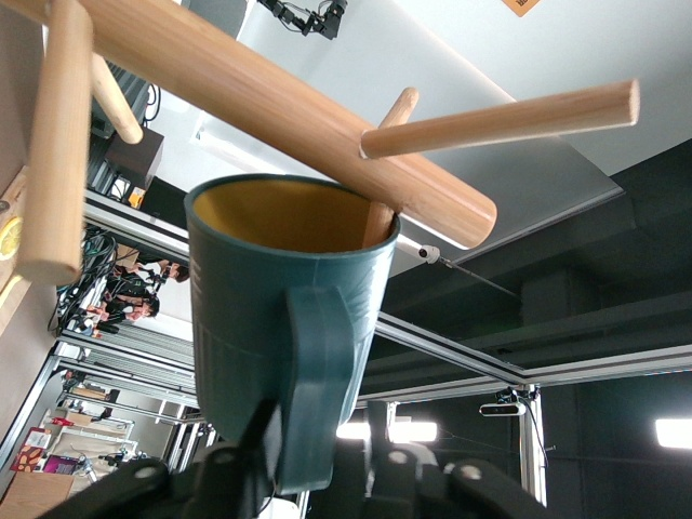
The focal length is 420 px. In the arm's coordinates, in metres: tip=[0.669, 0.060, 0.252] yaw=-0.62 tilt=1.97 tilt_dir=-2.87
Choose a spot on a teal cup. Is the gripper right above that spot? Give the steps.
Teal cup: pixel (289, 285)
Spot straight below the gripper: (227, 401)
Gap right in the image ≈ 0.055 m
Gap up in the image ≈ -0.013 m (as if seen from straight overhead; perspective puts the point's pixel above the landing spot)
Image right, in the arm's axes = (cos(yaw), sin(yaw)) = (cos(-0.62), sin(-0.62)) = (0.814, -0.581)
Image up, in the arm's axes = (-sin(yaw), cos(yaw)) = (0.581, 0.814)
Move = gap right · image right + gap up · image up = 0.055 · (0.814, -0.581) + (-0.013) · (0.581, 0.814) = (0.037, -0.043) m
New position = tip + move = (0.669, 0.060) + (0.037, -0.043) = (0.706, 0.017) m
Distance to move = √(0.037² + (-0.043)²) = 0.057 m
Lined up (within 0.02 m)? 0.057 ≥ 0.02, so no
